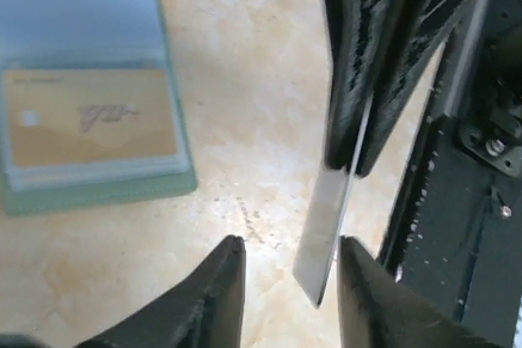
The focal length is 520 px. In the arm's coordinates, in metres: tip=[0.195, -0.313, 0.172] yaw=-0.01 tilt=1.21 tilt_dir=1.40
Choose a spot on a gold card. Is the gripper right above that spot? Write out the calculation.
Gold card: pixel (90, 116)
Where the gripper would land: (176, 295)
Gap right in the image ~ -0.058 m
Gap up in the image ~ 0.090 m
Image right, in the arm's axes = (cos(yaw), sin(yaw)) = (cos(-0.01), sin(-0.01)) = (1.000, -0.010)
Image up, in the arm's axes = (-sin(yaw), cos(yaw)) = (0.010, 1.000)
Move = gap right * image right + gap up * image up = -0.058 * (1.000, -0.010) + 0.090 * (0.010, 1.000) = (-0.057, 0.091) m
Goal = tip + move = (0.195, -0.313) + (-0.057, 0.091) = (0.138, -0.222) m
Distance to move = sqrt((-0.057)**2 + 0.091**2) = 0.107 m
Lined up (within 0.02 m)? 0.107 >= 0.02, so no
